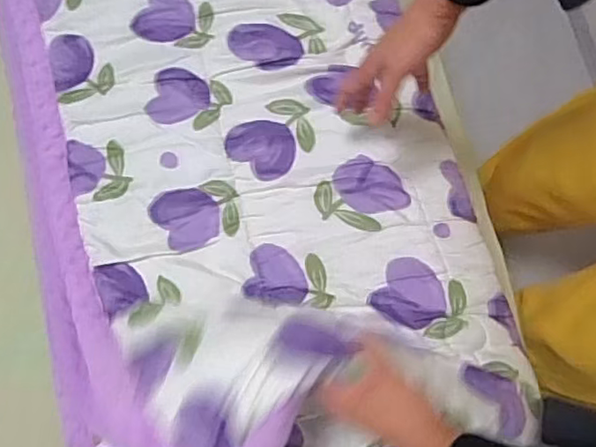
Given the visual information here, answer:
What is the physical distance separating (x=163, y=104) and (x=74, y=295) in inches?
9.82

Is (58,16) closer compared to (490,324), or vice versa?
(490,324)

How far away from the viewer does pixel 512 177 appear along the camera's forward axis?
81.6 centimetres

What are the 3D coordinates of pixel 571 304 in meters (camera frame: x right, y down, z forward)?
(0.344, 0.102, 0.759)

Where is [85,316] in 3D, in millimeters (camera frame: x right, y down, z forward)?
(-240, 104, 645)

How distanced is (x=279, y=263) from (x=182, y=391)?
0.672 ft

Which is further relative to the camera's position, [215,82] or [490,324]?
[215,82]

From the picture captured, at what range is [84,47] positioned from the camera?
2.356 ft

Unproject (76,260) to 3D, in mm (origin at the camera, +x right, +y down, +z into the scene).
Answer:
(-258, 43, 662)

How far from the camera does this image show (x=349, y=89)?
1.917ft

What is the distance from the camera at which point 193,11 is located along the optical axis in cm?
73.5

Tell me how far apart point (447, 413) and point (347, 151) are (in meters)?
0.305

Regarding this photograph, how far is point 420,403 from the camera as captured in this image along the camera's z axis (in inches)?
18.67

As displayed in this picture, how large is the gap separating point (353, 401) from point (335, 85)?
38.6cm

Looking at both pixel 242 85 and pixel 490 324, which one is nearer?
pixel 490 324

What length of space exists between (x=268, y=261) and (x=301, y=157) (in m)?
0.128

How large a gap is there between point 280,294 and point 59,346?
265 millimetres

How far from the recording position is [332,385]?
1.593 ft

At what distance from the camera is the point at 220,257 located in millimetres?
661

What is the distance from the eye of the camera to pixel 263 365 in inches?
18.56

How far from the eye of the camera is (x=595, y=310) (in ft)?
2.341
